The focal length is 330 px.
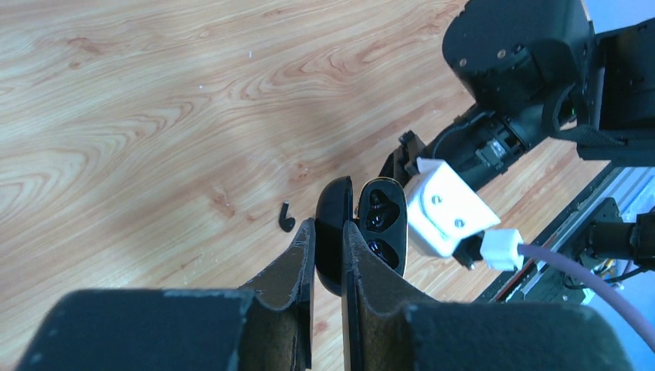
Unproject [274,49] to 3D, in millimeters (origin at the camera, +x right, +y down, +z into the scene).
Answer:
(-65, -154, 367)

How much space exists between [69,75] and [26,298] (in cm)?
18.7

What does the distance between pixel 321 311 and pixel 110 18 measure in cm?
35.3

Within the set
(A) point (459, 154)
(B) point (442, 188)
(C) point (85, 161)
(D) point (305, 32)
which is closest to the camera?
(B) point (442, 188)

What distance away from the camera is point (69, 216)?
27.7 centimetres

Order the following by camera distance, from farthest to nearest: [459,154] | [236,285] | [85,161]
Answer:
[236,285], [85,161], [459,154]

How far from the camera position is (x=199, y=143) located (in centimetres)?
32.7

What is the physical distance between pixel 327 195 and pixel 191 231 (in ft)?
0.73

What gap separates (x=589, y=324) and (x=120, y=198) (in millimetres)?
339

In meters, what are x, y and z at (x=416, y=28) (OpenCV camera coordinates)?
(0.115, -0.220, 0.458)

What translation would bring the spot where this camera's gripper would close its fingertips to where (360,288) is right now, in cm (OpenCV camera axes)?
(0.8, 0.6, -6.9)

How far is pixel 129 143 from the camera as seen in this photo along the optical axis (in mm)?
301

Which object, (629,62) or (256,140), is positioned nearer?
(629,62)

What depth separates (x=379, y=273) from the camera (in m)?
0.09

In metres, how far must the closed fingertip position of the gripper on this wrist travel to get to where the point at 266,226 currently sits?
0.21

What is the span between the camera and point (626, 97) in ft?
0.66

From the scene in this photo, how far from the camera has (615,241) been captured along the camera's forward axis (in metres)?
0.54

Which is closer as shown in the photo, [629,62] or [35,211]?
[629,62]

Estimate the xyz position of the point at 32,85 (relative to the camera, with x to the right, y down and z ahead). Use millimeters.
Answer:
(-249, -85, 273)

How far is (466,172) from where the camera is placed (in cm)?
25.3

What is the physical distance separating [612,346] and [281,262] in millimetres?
78

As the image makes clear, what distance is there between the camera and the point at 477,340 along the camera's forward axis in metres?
0.03

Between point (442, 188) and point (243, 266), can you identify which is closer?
point (442, 188)

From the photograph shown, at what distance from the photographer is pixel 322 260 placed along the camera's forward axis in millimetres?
135

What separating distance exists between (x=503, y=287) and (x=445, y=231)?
379 mm

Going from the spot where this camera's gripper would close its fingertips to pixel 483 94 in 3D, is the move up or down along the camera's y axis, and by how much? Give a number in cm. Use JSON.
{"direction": "up", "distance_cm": 7.8}

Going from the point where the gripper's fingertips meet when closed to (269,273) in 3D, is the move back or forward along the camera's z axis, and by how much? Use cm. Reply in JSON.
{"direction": "back", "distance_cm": 6.0}
